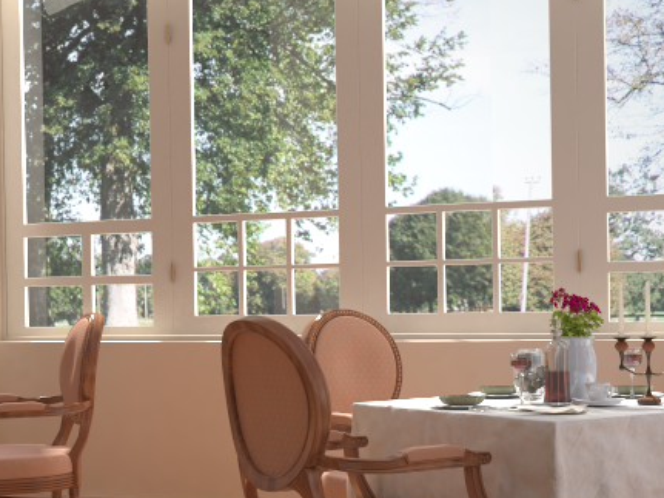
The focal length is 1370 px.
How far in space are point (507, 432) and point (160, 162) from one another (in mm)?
2797

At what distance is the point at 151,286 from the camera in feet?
18.7

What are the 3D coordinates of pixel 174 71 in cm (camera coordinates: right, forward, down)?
(-66, 568, -74)

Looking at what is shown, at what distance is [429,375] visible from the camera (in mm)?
5103

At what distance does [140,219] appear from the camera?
5.72 meters

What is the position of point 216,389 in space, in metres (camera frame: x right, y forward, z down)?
(-0.46, 5.41, 0.56)

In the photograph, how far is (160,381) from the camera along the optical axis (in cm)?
550

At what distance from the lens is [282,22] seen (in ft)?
18.1

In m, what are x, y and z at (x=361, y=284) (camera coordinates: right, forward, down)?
(0.11, 5.37, 0.14)

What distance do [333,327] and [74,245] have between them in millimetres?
1857

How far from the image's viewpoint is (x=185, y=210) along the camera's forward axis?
565cm

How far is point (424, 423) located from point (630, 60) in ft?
6.77

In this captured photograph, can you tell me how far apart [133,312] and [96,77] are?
3.34ft

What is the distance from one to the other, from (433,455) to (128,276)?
285 centimetres

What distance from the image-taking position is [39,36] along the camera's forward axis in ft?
19.5

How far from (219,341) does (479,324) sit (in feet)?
3.39

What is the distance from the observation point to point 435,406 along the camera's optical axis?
139 inches

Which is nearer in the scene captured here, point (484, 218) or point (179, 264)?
point (484, 218)

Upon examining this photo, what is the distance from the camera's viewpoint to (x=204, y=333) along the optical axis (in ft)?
18.4
